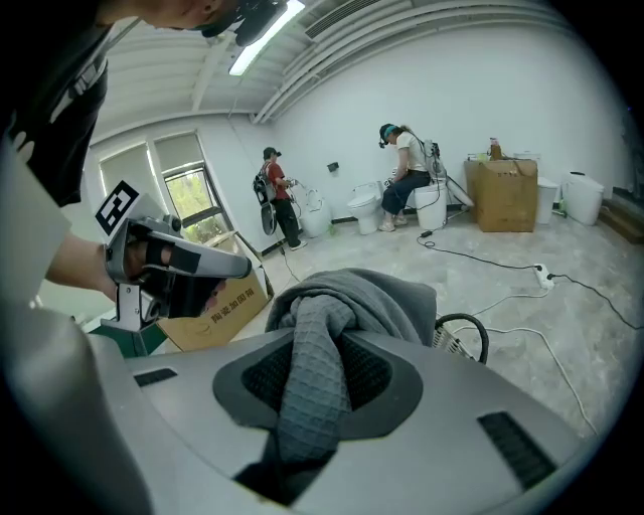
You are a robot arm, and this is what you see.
Operator: Between the surface at (463, 222) and the surface at (458, 297), what's the distance? No need to be exact.
Robot: It's about 4 ft.
Operator: how far away is the surface at (337, 234) from the camera in this shot
No need to be exact.
Robot: The camera is 8 ft from the surface at (337, 234).
Operator: Give an estimate of the distance between the surface at (350, 178) and the surface at (337, 234). No need to be exact.
Robot: Approximately 3 ft.
Operator: How far is the surface at (350, 178) from me, looking through this camera? No need to be exact.
Robot: The camera is 8 ft from the surface at (350, 178).
Operator: Is it more than 4 ft from the camera to the surface at (458, 297)? Yes or no?
Robot: No.
Operator: From where this photo was taken, how far away is the surface at (254, 132)? No need to be exact.
Robot: Looks like 8 ft.
Operator: From where the camera stands, is the surface at (423, 235) or the surface at (242, 160) closer?
Robot: the surface at (423, 235)
